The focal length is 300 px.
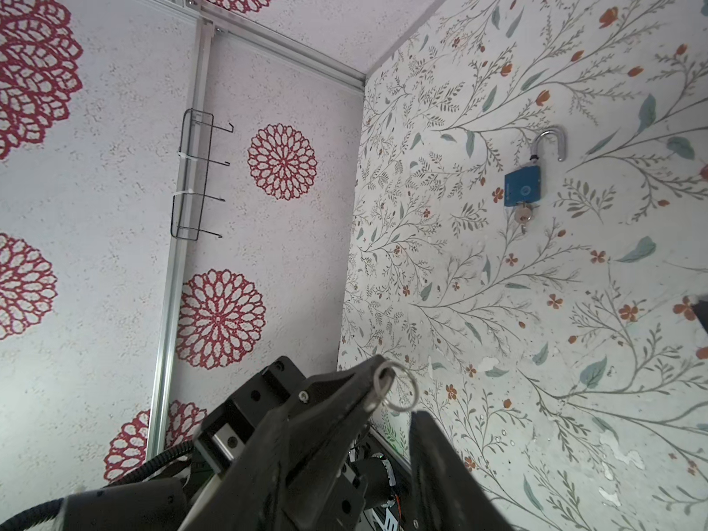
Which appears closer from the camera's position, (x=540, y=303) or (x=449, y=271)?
(x=540, y=303)

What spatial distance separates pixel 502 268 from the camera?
35.8 cm

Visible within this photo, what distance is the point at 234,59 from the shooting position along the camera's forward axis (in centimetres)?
65.4

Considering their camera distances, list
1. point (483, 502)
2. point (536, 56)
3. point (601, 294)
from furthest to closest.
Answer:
point (536, 56) > point (601, 294) > point (483, 502)

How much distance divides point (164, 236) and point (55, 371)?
291mm

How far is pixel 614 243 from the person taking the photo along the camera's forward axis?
0.27 m

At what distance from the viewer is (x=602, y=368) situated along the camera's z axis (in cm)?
26.6

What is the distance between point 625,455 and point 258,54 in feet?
2.84

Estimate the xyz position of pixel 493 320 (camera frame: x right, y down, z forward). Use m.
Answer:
(0.168, 0.062, 0.362)

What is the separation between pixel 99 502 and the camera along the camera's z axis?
170 millimetres

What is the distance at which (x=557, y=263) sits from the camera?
0.30 m

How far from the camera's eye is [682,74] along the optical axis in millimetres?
234

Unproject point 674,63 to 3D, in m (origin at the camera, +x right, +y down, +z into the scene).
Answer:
(0.258, -0.152, 0.239)

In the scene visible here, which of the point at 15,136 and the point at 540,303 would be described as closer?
the point at 540,303

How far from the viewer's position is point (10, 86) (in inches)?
19.25

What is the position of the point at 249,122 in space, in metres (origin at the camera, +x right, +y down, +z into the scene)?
(-0.242, -0.310, 0.676)

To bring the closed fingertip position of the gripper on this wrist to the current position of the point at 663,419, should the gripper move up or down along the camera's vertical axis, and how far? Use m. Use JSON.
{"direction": "down", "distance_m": 0.060}

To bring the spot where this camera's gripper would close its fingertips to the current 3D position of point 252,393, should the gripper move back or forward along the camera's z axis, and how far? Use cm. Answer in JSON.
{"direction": "forward", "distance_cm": 9.7}

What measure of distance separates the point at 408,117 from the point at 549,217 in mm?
337

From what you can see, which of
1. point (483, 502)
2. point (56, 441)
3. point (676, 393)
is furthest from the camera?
point (56, 441)

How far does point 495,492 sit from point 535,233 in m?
0.28

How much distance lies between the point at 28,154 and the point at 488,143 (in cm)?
75.4

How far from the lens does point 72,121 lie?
0.53 meters

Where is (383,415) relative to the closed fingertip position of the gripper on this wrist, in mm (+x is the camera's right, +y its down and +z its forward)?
(55, 202, 441)

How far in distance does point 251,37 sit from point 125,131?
329 millimetres

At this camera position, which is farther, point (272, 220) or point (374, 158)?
point (272, 220)

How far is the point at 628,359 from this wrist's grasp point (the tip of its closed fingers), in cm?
27.8
